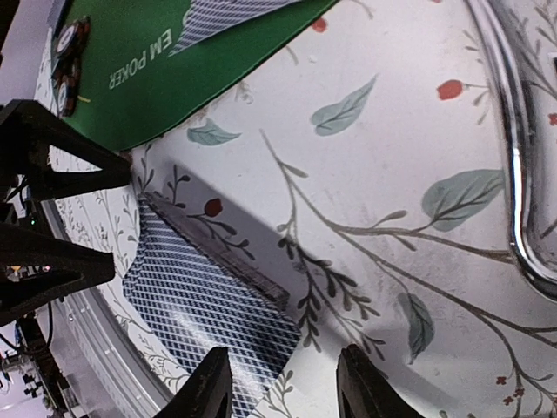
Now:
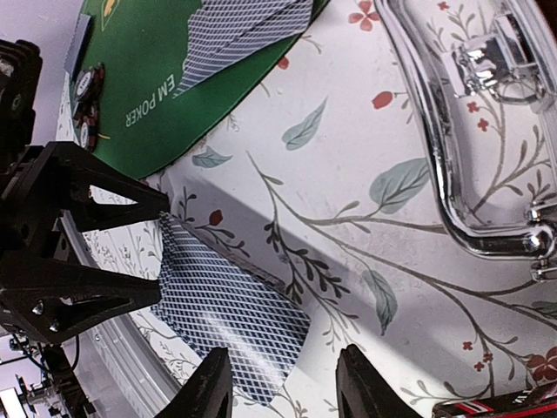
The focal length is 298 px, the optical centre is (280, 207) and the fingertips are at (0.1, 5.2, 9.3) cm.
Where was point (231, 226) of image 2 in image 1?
[232, 220]
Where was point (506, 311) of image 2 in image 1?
[549, 349]
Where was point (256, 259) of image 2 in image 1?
[262, 263]
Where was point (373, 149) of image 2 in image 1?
[433, 149]
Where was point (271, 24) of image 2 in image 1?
out of view
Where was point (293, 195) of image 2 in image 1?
[320, 192]
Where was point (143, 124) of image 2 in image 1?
[129, 87]
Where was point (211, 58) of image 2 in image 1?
[223, 10]
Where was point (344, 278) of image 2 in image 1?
[374, 298]
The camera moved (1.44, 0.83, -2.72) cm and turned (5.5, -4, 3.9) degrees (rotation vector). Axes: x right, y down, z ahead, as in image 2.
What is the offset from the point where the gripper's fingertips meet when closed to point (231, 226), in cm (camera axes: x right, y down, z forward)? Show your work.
Same point in image 1: (232, 220)
Lens distortion: small
Corrected for the turn = (232, 220) rotated by (-5.5, 4, -3.9) degrees = (255, 251)
Parallax in y = 251 − 226 = 25 px
Pixels from centre = 251 − 207 = 44 px
Depth = (focal length × move down − pixels from centre × move ahead) / parallax = (298 × 0.83 − 44 × (-2.72)) / 25 = (247.34 − (-119.68)) / 25 = 367.02 / 25 = 14.7 cm
Right of the camera = (x − centre x) × depth / focal length = (231 − 280) × 14.7 / 298 = -2.4 cm
Down from the camera = (y − centre y) × depth / focal length = (226 − 207) × 14.7 / 298 = 0.9 cm
Offset = (right, down, depth) − fingertips = (-2.4, 0.9, 14.7) − (0.1, 5.2, 9.3) = (-2.5, -4.3, 5.4) cm
Would closing now pinch that exact spot? no
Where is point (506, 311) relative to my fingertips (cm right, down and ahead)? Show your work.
Same point in image 1: (549, 349)
Lens distortion: too large to triangulate
Depth by eye ≈ 7.5 cm
Right of the camera ≈ 7.6 cm
Down from the camera ≈ 3.5 cm
Offset = (right, down, depth) − fingertips = (7.6, 3.5, 7.5) − (0.1, 5.2, 9.3) = (7.5, -1.7, -1.8) cm
Would closing now pinch that exact spot? no
